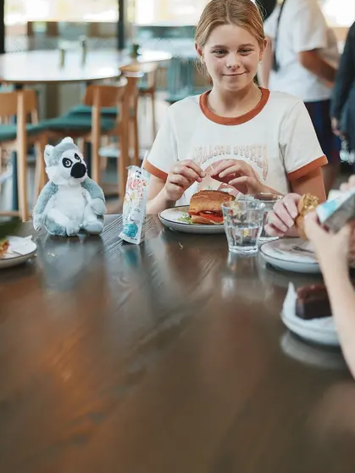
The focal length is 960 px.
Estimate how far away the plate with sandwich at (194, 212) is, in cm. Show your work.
Edge pixels: (159, 218), (234, 197)
Actual span ≈ 18.7 cm
Span in the image = √((234 - 159)² + (218 - 197)²) = 78 px
Depth = focal length · actual span / span in the image = 960 · 18.7 / 78 = 230.2 cm
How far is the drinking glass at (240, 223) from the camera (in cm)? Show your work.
Edge pixels: (243, 200), (243, 254)
Actual span ≈ 11.5 cm
Span in the image = 254 - 200 = 54 px
Depth = focal length · actual span / span in the image = 960 · 11.5 / 54 = 204.4 cm
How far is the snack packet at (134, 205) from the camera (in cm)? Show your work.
Edge pixels: (139, 166), (129, 243)
Actual span ≈ 17.3 cm
Span in the image = √((139 - 129)² + (243 - 166)²) = 78 px
Depth = focal length · actual span / span in the image = 960 · 17.3 / 78 = 212.9 cm
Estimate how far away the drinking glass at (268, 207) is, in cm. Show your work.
Edge pixels: (265, 193), (272, 240)
Actual span ≈ 11.0 cm
Span in the image = √((272 - 265)² + (240 - 193)²) = 48 px
Depth = focal length · actual span / span in the image = 960 · 11.0 / 48 = 220.0 cm
